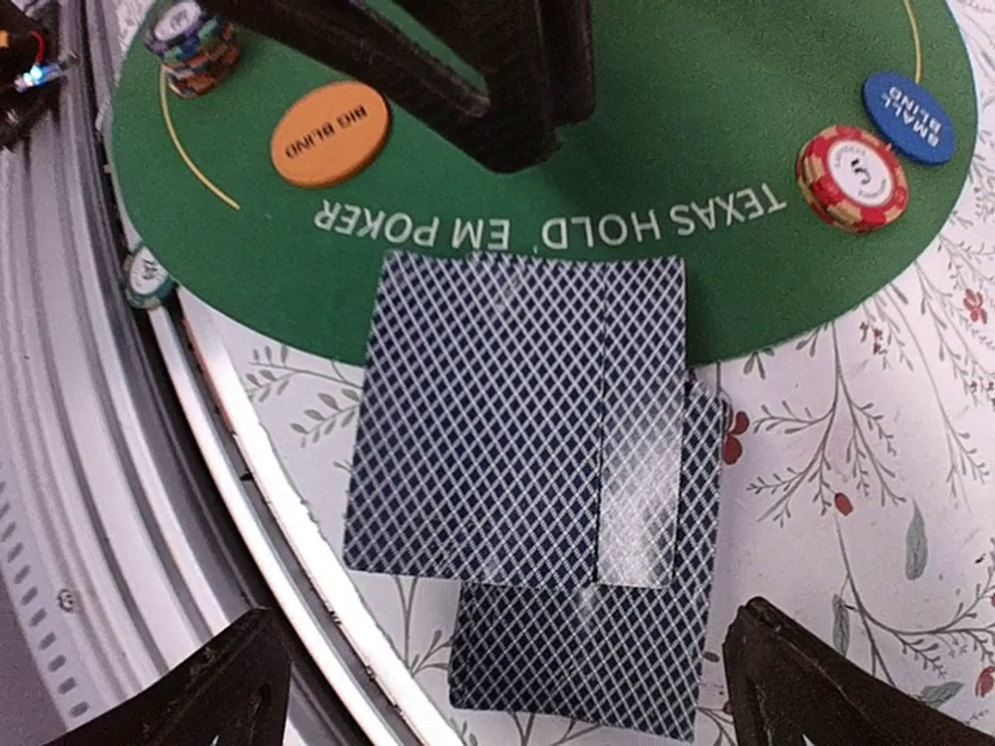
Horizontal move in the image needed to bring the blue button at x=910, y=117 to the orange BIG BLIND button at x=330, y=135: left.
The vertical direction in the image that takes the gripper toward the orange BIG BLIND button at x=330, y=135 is up.
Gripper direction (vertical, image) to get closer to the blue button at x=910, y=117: up.
